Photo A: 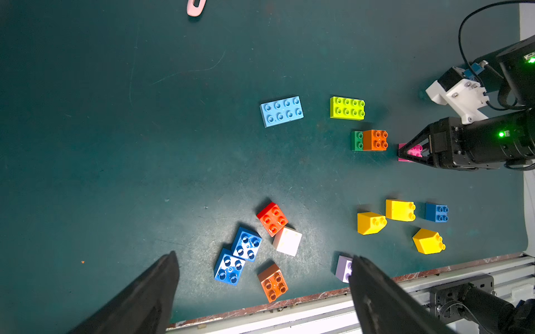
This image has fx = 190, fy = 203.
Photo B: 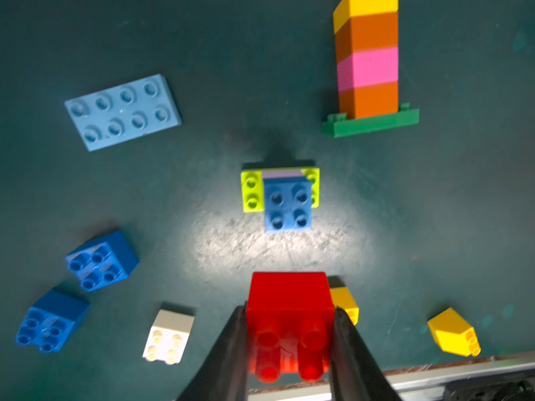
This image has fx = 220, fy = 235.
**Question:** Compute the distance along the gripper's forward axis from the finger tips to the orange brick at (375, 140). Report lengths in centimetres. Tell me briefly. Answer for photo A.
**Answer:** Approximately 22.3 cm.

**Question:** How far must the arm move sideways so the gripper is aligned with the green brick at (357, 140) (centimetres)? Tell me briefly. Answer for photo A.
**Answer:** I'd say 15.6 cm to the right.

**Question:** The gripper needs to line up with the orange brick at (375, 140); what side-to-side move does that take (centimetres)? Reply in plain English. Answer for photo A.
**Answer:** 18.0 cm to the right to line up with the orange brick at (375, 140).

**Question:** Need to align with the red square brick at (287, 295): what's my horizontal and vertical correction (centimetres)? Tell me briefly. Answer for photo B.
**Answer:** Slide 0.1 cm to the left and 2.3 cm up.

